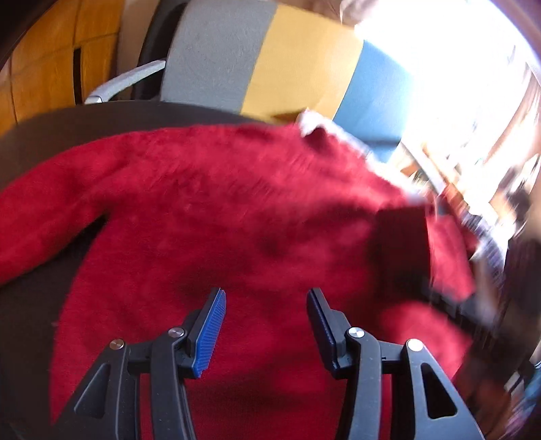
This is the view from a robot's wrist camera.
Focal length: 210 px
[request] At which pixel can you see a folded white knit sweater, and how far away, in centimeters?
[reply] Folded white knit sweater not found.
